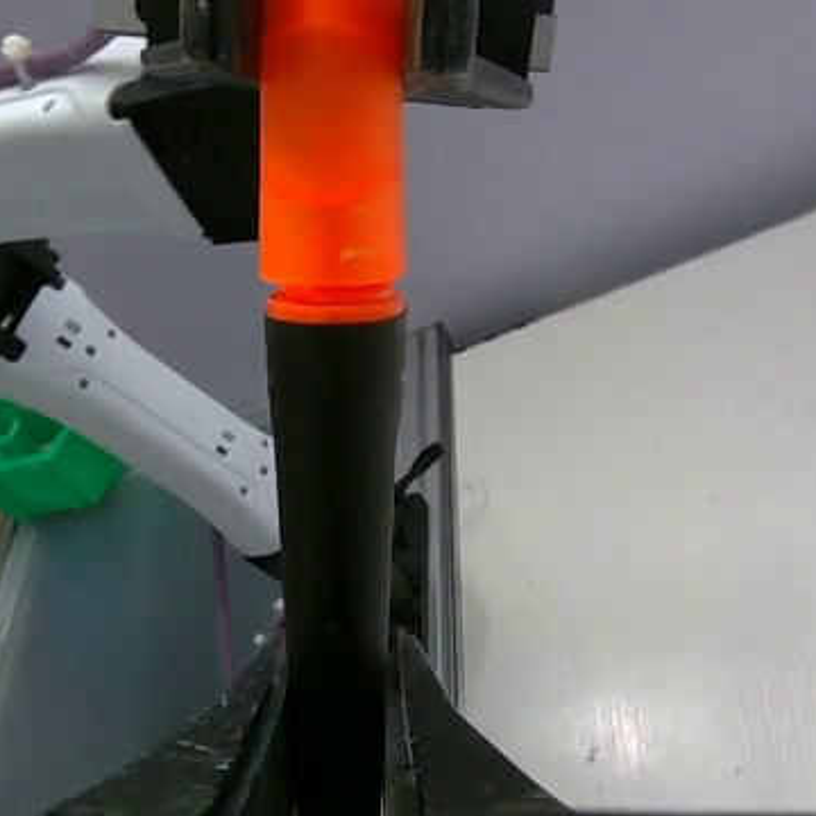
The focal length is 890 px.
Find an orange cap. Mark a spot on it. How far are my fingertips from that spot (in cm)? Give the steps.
Where the fingertips would meet: at (343, 650), depth ≈ 14.9 cm
Orange cap: at (329, 236), depth ≈ 9.2 cm
Ahead = object depth - fingertip depth = 9.2 - 14.9 = -5.7 cm
Right of the fingertips ≈ 0.1 cm
Down from the fingertips ≈ -5.0 cm
Straight-line distance = √(ahead² + right² + down²) = √((-5.7)² + 0.1² + (-5.0)²) = 7.6 cm
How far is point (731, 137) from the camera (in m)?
0.667
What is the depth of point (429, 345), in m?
0.824
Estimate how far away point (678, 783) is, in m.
0.504
